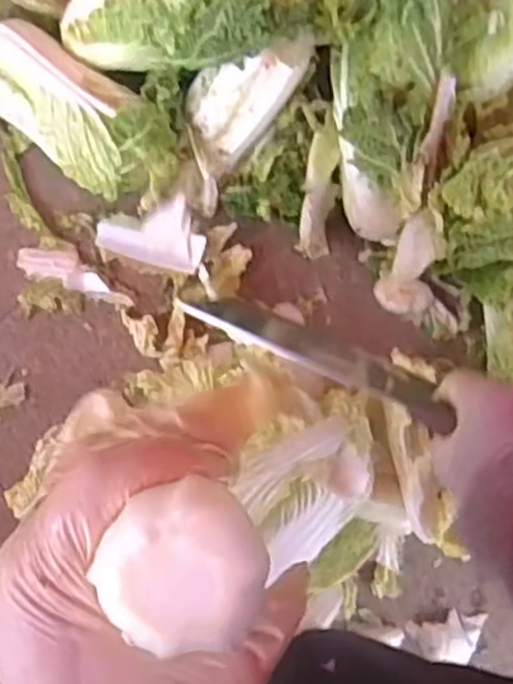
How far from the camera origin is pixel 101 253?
0.737 m

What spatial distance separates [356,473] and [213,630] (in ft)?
1.586

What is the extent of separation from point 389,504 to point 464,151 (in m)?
0.309

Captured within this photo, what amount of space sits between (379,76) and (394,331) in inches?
9.13

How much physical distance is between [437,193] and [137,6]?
0.279 m

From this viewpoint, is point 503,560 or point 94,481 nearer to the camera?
point 94,481

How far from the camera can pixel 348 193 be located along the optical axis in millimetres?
705

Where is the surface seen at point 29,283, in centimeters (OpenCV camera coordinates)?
(-21.6, -5.4, 72.5)

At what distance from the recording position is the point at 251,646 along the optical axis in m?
0.216

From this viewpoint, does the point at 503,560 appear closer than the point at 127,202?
Yes

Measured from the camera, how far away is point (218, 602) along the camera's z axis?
0.645ft

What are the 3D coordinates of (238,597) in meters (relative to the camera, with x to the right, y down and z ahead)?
(-0.005, 0.066, 0.199)

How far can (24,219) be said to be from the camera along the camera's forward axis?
753 mm

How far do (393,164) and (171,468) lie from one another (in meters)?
0.497

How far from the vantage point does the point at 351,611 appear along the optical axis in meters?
0.703

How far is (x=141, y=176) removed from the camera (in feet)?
2.255

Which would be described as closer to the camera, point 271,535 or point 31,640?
point 31,640

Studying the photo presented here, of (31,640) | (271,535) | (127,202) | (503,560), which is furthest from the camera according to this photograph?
(127,202)

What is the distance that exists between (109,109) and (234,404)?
0.478m

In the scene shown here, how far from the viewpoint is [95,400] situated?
283mm

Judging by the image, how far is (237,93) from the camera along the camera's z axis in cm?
66.7

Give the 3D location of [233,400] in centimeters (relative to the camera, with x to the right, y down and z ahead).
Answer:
(-0.8, 1.9, 25.0)

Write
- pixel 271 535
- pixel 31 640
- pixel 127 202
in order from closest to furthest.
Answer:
pixel 31 640
pixel 271 535
pixel 127 202
